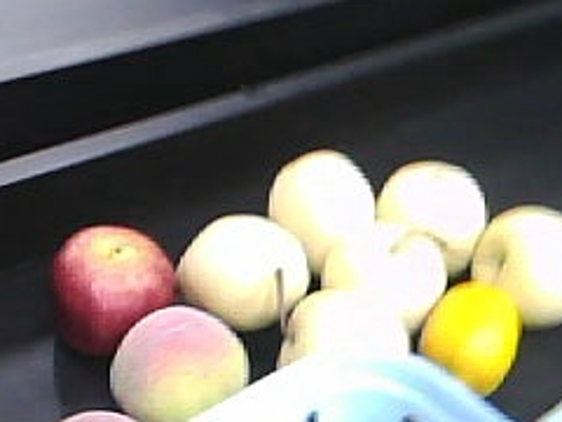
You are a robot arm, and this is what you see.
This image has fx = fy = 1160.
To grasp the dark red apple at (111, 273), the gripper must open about 0.08 m.
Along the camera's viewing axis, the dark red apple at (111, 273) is 0.73 m out.
